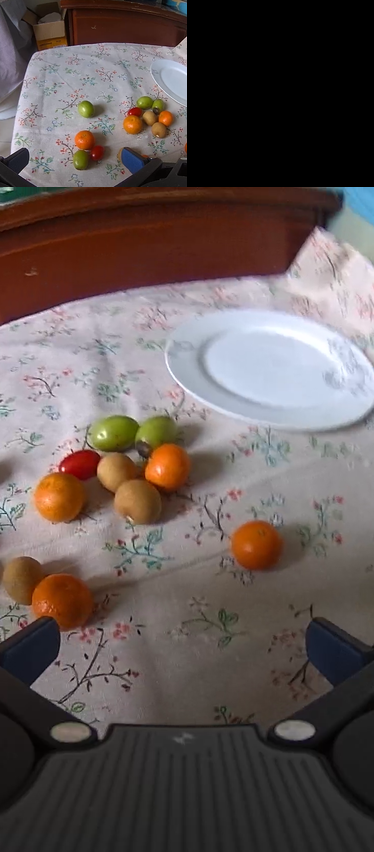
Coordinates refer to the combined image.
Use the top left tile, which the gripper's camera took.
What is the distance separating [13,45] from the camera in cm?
45.3

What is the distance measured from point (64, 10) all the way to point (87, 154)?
1.991 ft

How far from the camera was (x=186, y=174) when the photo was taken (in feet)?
0.234

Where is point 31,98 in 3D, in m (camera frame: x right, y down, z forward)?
(-0.132, 0.009, 0.292)

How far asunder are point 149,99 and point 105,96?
0.094 meters

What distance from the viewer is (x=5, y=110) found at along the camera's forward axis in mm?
603

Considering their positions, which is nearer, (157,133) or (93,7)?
(157,133)

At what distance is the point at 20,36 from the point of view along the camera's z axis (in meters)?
0.480

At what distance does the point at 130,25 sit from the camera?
435 mm

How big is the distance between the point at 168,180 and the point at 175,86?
0.351 m

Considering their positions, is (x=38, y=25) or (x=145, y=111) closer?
(x=145, y=111)

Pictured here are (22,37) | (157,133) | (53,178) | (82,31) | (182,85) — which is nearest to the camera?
(53,178)

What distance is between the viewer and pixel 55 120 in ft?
0.862

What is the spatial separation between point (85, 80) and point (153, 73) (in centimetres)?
18.5

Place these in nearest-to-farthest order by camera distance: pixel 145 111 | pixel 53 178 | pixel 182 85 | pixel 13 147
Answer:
pixel 53 178 → pixel 13 147 → pixel 145 111 → pixel 182 85

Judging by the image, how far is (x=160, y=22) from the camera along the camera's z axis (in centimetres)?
42.9

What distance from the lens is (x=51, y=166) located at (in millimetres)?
196

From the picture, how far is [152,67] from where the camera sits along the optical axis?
38.7cm

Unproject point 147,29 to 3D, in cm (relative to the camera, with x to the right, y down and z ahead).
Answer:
(19.0, -22.5, 45.1)

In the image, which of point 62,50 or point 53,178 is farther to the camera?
point 62,50

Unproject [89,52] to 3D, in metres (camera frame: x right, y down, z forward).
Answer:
(-0.011, -0.128, 0.442)

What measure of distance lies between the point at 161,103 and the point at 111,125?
0.386ft

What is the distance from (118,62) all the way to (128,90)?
0.119 m
